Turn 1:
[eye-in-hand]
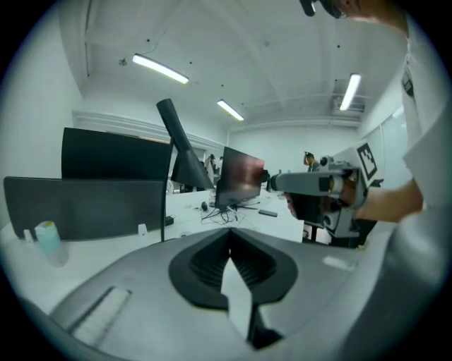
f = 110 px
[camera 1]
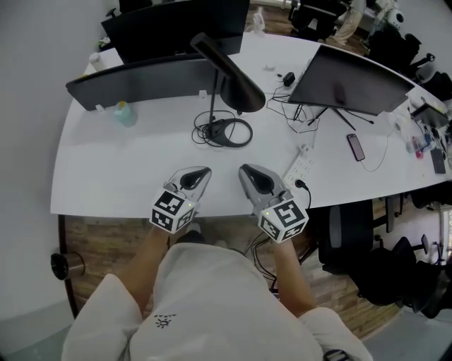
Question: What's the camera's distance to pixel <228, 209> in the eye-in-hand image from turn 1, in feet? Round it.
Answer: Somewhere near 3 feet.

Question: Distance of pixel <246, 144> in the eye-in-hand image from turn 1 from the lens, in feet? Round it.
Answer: Depth: 14 feet.

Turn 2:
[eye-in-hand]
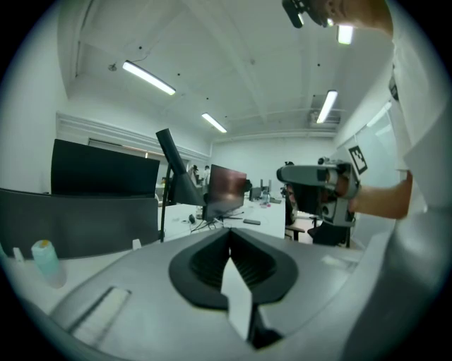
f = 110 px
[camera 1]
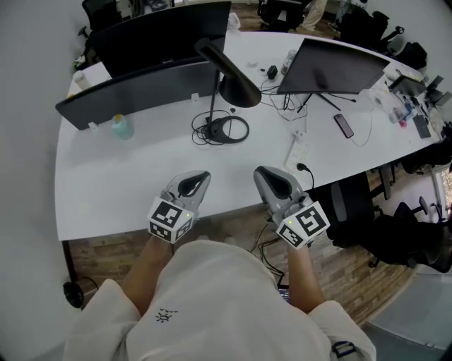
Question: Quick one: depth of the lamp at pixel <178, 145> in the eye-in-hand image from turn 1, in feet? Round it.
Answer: The camera is 1 foot from the lamp at pixel <178, 145> in the eye-in-hand image from turn 1.

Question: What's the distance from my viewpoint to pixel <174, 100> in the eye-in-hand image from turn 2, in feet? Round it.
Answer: Roughly 8 feet from the viewpoint.

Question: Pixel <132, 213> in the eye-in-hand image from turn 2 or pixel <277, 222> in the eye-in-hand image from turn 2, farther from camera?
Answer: Pixel <277, 222> in the eye-in-hand image from turn 2 is farther.

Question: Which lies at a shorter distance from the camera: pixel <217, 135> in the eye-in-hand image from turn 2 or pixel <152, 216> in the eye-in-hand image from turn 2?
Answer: Pixel <152, 216> in the eye-in-hand image from turn 2, I think.

